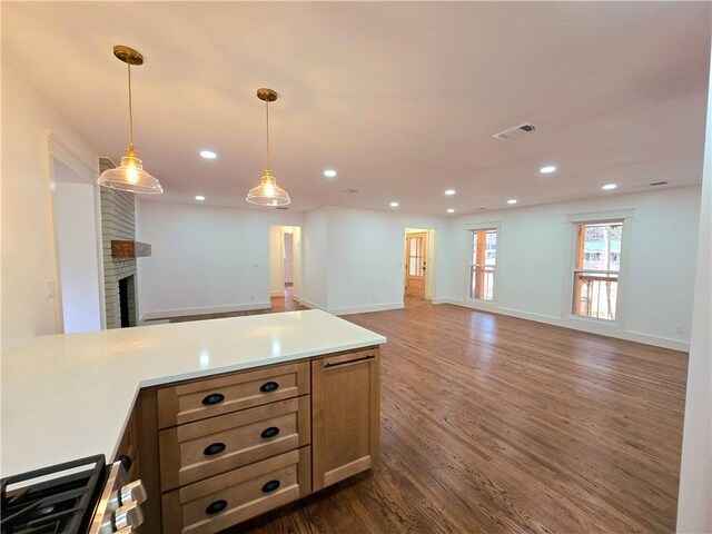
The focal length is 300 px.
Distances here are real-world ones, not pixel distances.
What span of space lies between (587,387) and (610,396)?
0.66ft

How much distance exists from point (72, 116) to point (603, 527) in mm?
4260

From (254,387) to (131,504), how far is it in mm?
715

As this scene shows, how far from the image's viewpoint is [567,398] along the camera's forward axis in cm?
285

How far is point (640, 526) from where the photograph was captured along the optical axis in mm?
1545

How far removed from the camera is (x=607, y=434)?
2309 mm

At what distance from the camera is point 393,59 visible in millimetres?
1529

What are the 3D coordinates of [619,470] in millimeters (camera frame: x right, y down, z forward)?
(1726, 1332, 1936)

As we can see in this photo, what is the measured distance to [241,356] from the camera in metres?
1.42

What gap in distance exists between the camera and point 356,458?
1.76 m

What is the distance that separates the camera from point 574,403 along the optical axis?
2.77m

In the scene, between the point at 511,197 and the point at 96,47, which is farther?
the point at 511,197

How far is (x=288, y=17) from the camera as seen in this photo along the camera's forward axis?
1.28m

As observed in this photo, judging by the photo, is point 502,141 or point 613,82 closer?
point 613,82

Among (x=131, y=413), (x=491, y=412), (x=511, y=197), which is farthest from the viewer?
(x=511, y=197)

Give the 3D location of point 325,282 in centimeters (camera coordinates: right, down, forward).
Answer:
(-66, 32, 633)

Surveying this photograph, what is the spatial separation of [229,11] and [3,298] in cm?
174

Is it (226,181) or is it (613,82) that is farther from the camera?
(226,181)

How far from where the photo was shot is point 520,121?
220 centimetres

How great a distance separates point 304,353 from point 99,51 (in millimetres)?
1856

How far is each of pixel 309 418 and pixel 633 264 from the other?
18.8 ft

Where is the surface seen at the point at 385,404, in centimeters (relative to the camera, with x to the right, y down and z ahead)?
(27, 127, 273)

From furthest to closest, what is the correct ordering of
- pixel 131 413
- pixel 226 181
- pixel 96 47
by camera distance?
1. pixel 226 181
2. pixel 96 47
3. pixel 131 413
